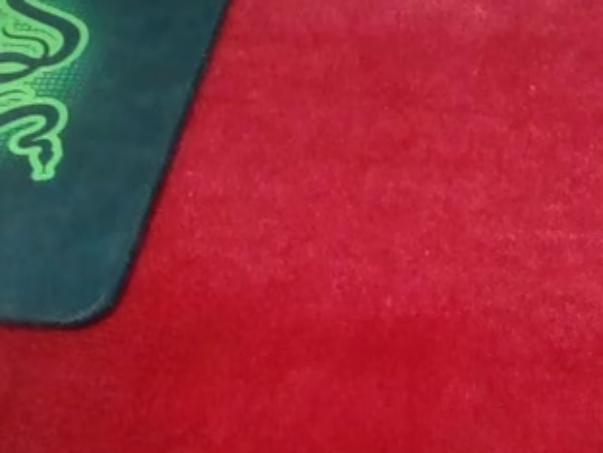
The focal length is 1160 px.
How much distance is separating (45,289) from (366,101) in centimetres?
16.0

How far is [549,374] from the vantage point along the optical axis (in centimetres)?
41.3

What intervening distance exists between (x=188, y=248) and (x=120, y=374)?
0.207 ft

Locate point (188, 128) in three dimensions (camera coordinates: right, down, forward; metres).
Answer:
(-0.050, -0.043, 0.529)

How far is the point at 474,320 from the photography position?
43.4 cm

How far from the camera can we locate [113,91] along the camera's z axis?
548mm

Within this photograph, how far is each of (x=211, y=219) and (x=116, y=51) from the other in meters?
0.120

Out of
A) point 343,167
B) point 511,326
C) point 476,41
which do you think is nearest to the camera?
point 511,326

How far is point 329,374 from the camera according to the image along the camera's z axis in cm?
42.9

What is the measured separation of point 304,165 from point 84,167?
0.095 m

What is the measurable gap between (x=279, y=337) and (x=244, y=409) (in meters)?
0.033

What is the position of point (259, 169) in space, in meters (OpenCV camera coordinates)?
(-0.018, -0.024, 0.506)

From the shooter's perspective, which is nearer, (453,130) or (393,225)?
(393,225)

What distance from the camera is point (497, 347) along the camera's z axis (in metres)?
0.424

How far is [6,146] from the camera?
0.532m

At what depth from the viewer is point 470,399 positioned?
411 mm

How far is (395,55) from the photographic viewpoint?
1.778ft

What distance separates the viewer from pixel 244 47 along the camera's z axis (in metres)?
0.561

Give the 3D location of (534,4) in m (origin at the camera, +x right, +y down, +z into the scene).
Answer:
(0.111, -0.105, 0.551)

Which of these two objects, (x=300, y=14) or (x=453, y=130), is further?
(x=300, y=14)

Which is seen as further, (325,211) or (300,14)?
(300,14)

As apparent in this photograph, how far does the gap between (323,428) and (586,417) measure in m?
0.093

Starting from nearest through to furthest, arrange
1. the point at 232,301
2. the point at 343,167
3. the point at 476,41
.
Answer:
the point at 232,301, the point at 343,167, the point at 476,41
